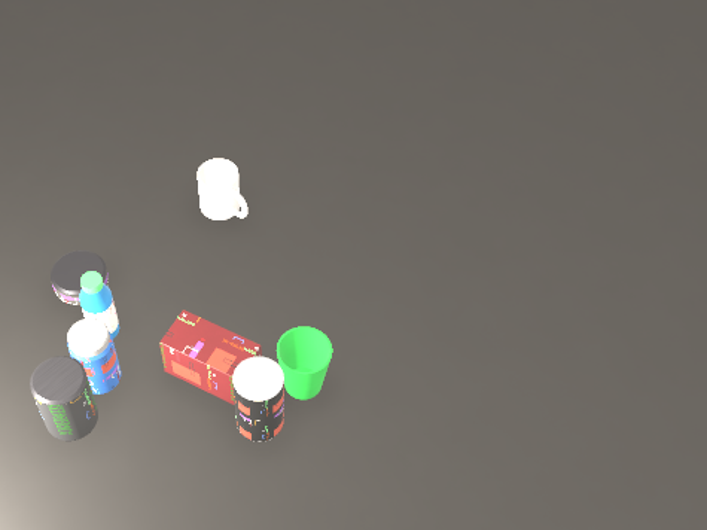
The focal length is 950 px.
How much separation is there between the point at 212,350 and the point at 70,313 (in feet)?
0.862

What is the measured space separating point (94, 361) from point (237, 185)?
1.280 feet

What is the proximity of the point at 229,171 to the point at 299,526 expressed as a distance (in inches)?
22.85

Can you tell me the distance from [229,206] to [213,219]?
0.040 meters

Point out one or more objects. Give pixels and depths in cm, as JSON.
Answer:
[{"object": "box", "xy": [206, 355], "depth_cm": 127.9}, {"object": "can", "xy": [259, 398], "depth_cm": 119.8}, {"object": "bottle", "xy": [98, 301], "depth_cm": 129.9}, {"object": "jar", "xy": [96, 353], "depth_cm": 123.6}]

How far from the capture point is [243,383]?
3.960ft

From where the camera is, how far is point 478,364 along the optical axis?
1392 mm

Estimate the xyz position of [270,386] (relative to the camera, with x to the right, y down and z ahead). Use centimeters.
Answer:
(-10.6, 15.4, 120.7)

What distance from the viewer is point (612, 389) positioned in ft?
4.533

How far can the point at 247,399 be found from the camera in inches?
47.24

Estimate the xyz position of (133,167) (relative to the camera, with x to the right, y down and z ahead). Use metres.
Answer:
(-0.373, -0.166, 1.582)

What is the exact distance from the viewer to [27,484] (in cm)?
123.0

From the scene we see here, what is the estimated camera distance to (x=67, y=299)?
139.3 cm

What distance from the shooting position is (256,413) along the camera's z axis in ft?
4.014

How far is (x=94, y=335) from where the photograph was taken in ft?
4.078
